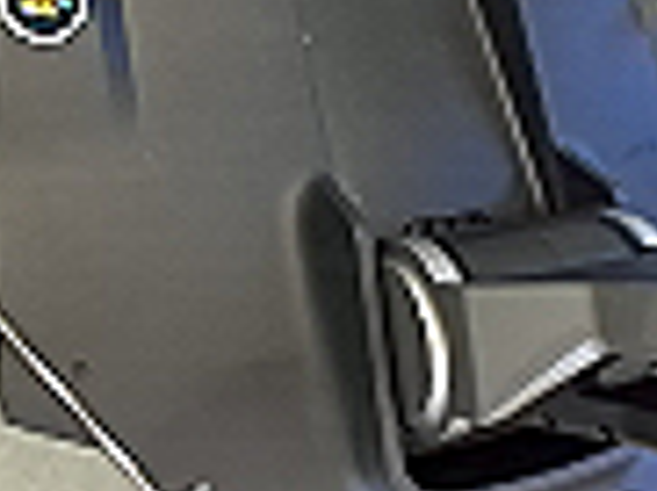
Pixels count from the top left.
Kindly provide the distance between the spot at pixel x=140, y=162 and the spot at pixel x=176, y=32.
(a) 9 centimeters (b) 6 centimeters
a
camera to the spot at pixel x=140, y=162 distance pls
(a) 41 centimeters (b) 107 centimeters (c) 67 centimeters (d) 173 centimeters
a
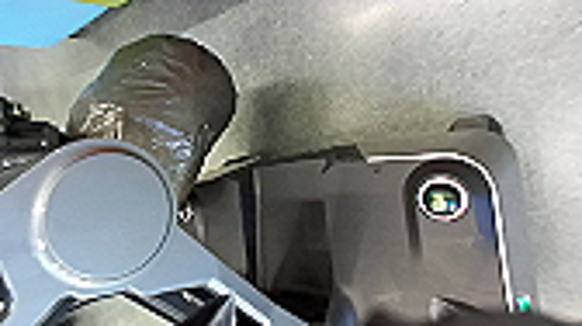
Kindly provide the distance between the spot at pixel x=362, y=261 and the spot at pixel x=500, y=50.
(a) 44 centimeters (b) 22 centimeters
a
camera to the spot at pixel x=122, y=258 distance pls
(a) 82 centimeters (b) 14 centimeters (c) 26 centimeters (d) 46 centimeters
c
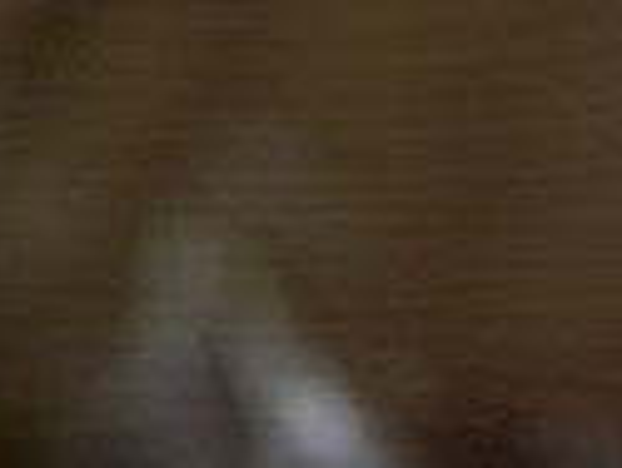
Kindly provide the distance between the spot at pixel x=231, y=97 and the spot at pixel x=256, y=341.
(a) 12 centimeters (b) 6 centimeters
b
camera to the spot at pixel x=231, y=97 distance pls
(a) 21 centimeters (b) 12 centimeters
b
